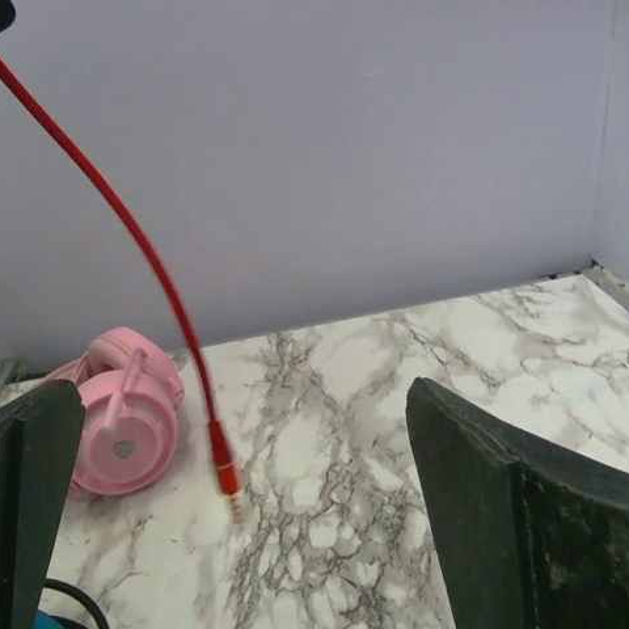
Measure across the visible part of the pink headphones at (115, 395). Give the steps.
True span ≈ 14.1 cm
Endpoints: (101, 335), (139, 488)
Span in the image = √((139 - 101)² + (488 - 335)²) = 158 px
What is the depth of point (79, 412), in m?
0.148
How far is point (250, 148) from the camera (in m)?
0.620
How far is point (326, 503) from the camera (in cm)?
44.7
